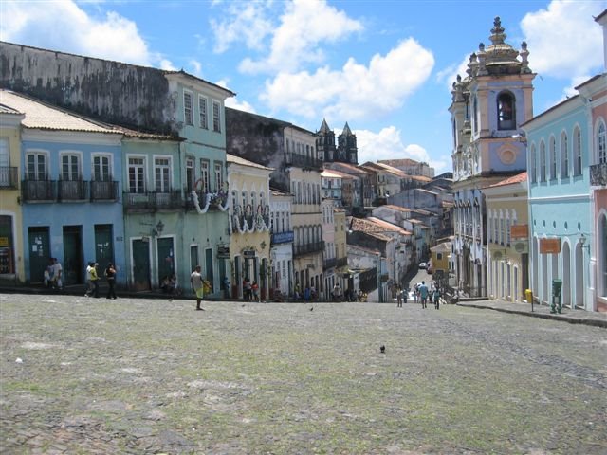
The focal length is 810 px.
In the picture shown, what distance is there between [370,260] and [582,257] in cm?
4167

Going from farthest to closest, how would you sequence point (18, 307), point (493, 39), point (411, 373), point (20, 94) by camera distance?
point (493, 39), point (20, 94), point (18, 307), point (411, 373)

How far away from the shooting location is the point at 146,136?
30.7 meters

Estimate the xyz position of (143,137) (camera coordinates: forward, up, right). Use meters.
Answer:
(30.55, 3.39, -6.04)

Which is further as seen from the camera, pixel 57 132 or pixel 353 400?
pixel 57 132

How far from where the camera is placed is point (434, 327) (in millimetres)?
22250

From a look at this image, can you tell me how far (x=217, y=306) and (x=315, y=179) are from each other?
30797 millimetres

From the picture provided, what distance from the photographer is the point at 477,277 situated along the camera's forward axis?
174 ft

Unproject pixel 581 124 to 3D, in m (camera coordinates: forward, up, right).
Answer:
(26.59, 3.39, 9.17)

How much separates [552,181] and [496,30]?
72.2 feet

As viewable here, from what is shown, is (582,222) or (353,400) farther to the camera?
(582,222)

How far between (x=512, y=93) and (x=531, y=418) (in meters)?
40.3

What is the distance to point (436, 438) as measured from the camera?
9.56 m

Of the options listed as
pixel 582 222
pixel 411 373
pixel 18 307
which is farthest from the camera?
pixel 582 222

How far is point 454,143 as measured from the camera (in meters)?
62.6

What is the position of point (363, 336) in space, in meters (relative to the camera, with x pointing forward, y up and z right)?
(18.92, -2.54, 1.41)

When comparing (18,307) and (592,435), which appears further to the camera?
(18,307)

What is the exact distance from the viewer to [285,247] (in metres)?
46.9

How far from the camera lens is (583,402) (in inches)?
471

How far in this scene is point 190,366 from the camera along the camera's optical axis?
12914 millimetres

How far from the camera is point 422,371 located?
13906 millimetres

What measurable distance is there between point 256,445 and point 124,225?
2206cm

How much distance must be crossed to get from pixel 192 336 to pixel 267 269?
2657cm
